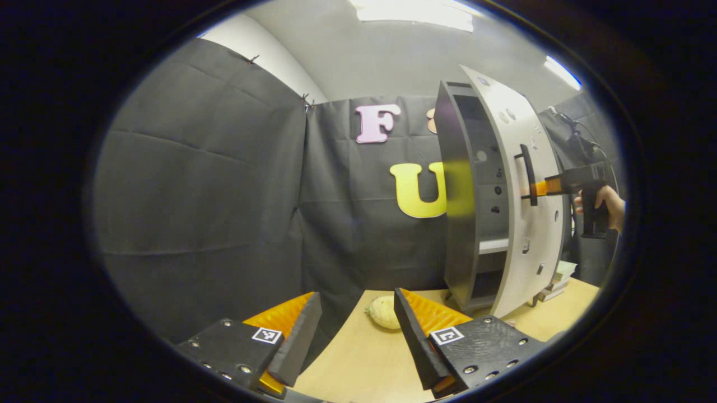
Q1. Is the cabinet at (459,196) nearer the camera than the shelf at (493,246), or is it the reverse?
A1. The shelf, it seems.

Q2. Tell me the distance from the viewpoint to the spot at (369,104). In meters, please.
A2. Depth: 1.062 meters.

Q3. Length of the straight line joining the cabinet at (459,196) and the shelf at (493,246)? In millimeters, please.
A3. About 235 millimeters, straight-line.

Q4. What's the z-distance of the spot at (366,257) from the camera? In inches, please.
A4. Estimated at 35.3 inches.

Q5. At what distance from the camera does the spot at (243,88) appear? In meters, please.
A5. 0.550 meters.

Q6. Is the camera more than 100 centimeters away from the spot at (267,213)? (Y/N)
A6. N

